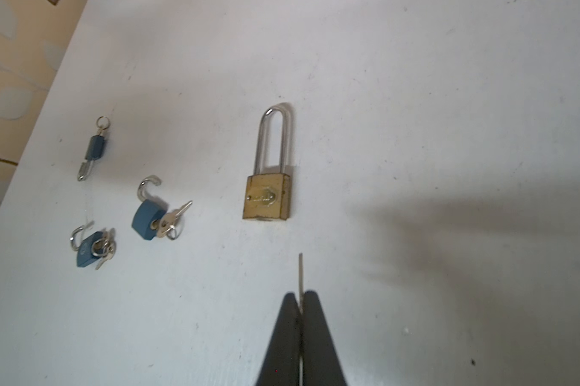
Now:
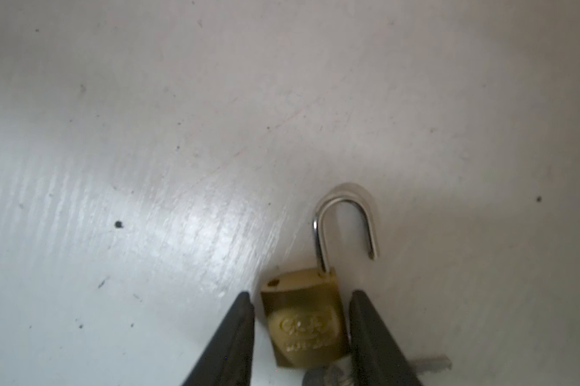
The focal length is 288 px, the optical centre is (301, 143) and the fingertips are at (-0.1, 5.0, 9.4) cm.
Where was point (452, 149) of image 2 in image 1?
[395, 327]
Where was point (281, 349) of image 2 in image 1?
out of view
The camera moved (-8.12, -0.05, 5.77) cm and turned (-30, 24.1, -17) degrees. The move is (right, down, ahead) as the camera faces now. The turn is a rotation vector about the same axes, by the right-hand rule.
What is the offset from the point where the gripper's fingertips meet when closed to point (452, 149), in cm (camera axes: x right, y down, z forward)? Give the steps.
Match in image 1: (395, 327)
Lens distortion: small
With the camera's turn undone = (395, 327) rotated by (30, -24.1, 17) degrees = (238, 154)
Disparity in x = 238 - 452 = -214 px
Pixels from centre = 238 - 301 = -63 px
Depth = (focal length × move right - pixels from centre × move ahead) / disparity = (288 × (-8.12) - (-63) × 5.77) / (-214) = (-2338.56 - (-363.51)) / (-214) = -1975.05 / (-214) = 9.2 cm
Right of the camera = (x - centre x) × depth / focal length = (452 - 301) × 9.2 / 288 = 4.8 cm
Down from the camera = (y - centre y) × depth / focal length = (149 - 143) × 9.2 / 288 = 0.2 cm
Offset = (right, down, depth) - fingertips = (4.8, 0.2, 9.2) - (-0.1, 5.0, 9.4) = (4.9, -4.8, -0.2) cm
Between the fingers? no
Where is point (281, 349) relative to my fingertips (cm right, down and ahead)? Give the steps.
Match in image 1: out of view, so can't triangulate
Depth ≈ 8.7 cm
Right of the camera ≈ -0.6 cm
Down from the camera ≈ 5.9 cm
Offset = (right, down, depth) - fingertips = (-0.6, 5.9, 8.7) - (-0.1, 5.0, 9.4) = (-0.5, 0.9, -0.7) cm
Between the fingers? yes
